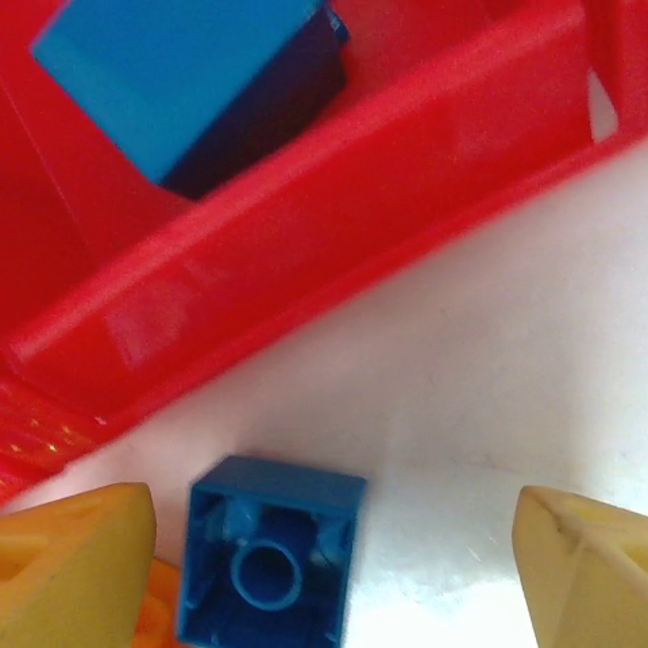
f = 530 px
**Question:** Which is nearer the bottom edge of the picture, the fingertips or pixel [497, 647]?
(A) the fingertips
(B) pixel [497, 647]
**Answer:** B

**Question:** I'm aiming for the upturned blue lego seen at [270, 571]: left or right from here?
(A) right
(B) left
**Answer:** B

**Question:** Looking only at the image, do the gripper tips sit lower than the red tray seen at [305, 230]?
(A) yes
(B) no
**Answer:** A

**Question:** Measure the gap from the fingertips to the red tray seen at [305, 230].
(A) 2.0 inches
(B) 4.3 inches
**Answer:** A

